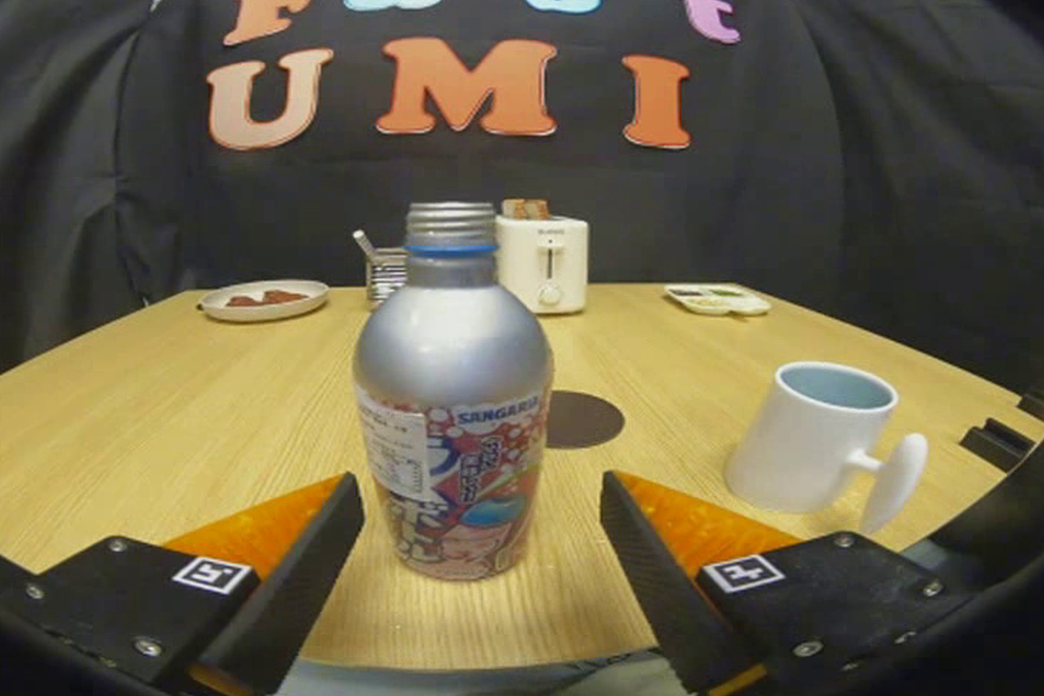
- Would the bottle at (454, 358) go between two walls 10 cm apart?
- yes
